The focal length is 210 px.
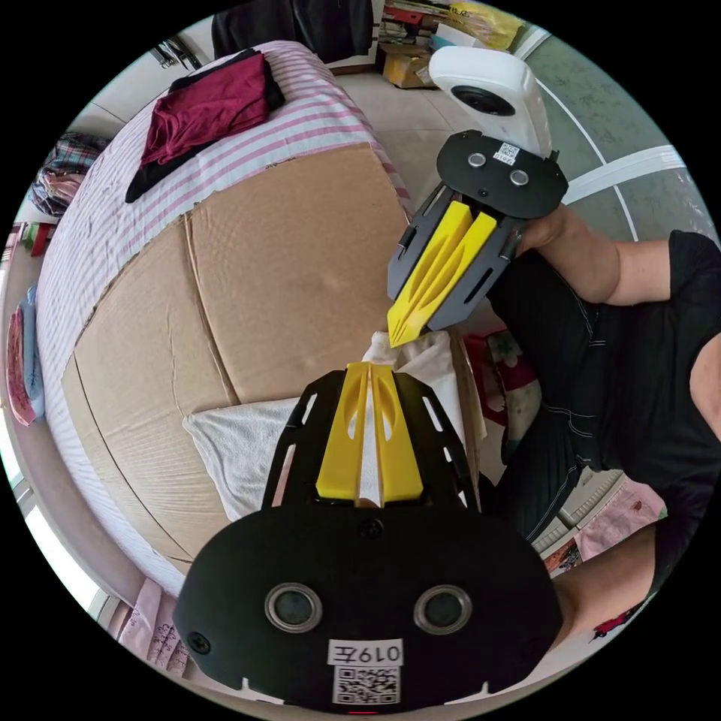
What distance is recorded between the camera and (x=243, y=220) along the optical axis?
27.1cm

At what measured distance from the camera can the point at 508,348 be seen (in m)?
0.71

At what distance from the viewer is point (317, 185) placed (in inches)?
10.72

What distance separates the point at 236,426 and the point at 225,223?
35.9cm

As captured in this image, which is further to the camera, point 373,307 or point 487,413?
point 487,413

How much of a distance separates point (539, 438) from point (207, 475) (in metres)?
1.08

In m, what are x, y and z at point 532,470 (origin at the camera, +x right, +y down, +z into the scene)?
(0.654, 0.403, 0.597)

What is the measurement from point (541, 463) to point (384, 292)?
84.5 centimetres

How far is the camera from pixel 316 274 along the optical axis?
0.30 metres

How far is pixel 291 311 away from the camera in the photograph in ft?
1.01

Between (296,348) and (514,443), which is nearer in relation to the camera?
(296,348)

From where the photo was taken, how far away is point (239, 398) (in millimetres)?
331

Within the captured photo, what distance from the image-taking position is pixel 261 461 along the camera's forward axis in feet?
1.07

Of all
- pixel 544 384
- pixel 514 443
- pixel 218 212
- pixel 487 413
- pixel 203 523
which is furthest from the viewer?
pixel 487 413

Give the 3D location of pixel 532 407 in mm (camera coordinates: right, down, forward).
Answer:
(716, 176, 718)

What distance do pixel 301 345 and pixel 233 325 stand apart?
12.4 cm

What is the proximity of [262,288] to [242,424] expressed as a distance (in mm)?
234

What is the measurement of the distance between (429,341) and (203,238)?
0.43 m

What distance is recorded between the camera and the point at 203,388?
0.32 m

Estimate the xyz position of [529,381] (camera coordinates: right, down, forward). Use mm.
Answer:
(678, 65, 707)

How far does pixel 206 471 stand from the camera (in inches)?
14.12

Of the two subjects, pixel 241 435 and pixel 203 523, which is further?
pixel 203 523

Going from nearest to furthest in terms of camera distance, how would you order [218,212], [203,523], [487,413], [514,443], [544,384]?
[218,212], [203,523], [544,384], [514,443], [487,413]
